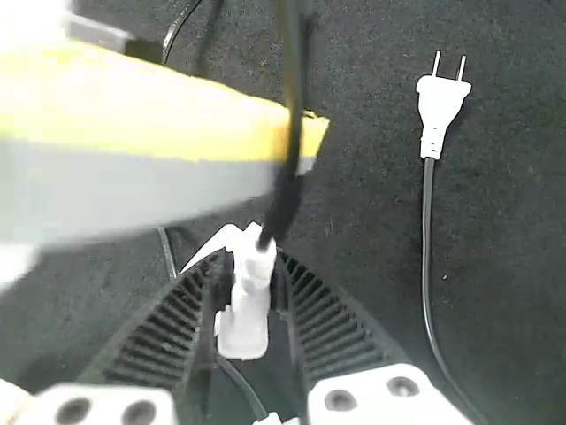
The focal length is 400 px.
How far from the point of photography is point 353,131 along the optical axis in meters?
0.206

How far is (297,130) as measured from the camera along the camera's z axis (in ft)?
0.276

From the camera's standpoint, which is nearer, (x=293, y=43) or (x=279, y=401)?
(x=279, y=401)

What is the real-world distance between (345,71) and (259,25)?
0.187 ft

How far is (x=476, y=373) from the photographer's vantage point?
0.175 metres

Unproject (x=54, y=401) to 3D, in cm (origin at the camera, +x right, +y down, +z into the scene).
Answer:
(-4.0, 3.5, 7.2)

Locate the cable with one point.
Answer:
(294, 133)

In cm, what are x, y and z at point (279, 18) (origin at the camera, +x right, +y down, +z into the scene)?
(0.1, -10.6, 22.7)

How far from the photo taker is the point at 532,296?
0.178 metres

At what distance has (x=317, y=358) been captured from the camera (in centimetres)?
8.7

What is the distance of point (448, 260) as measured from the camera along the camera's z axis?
0.186 m

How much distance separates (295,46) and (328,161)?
0.225 ft

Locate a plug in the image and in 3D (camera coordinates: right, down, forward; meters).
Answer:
(240, 319), at (-0.011, 0.034, 0.121)

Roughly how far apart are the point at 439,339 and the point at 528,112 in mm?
117

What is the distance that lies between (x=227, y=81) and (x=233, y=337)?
0.491ft

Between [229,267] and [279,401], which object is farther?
[279,401]

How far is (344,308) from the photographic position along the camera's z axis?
10.2cm

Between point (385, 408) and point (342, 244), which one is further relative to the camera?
point (342, 244)

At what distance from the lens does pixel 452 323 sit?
180 mm
